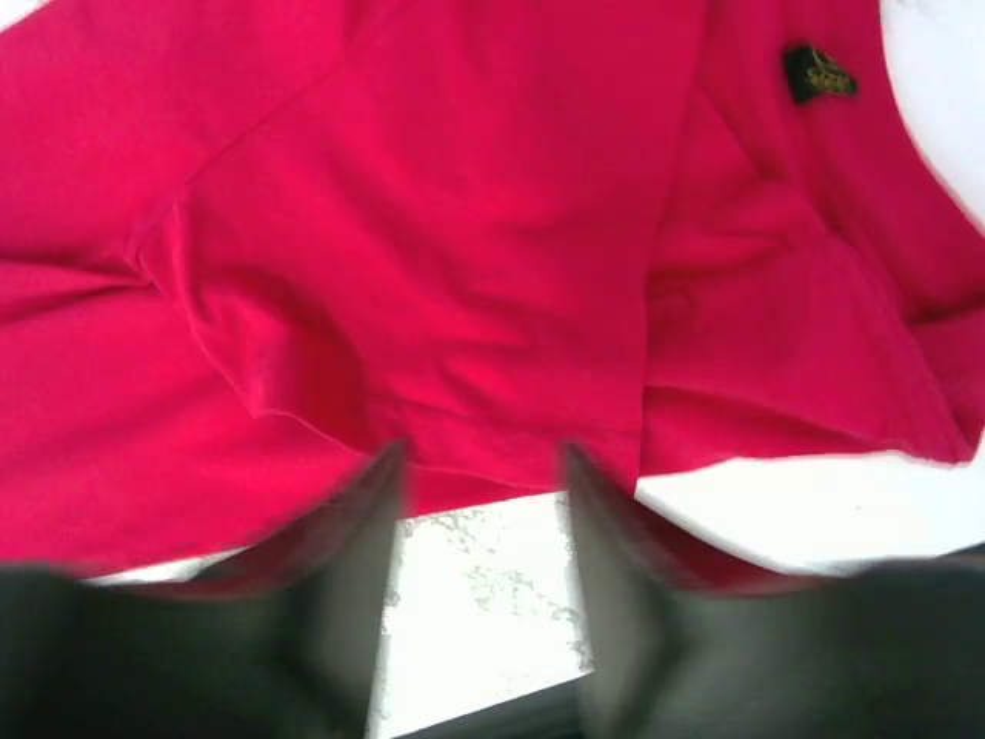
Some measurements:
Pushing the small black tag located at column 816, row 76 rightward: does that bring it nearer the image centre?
no
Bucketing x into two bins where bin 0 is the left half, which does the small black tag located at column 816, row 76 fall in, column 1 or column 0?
column 1
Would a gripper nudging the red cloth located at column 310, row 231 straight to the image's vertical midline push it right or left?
right
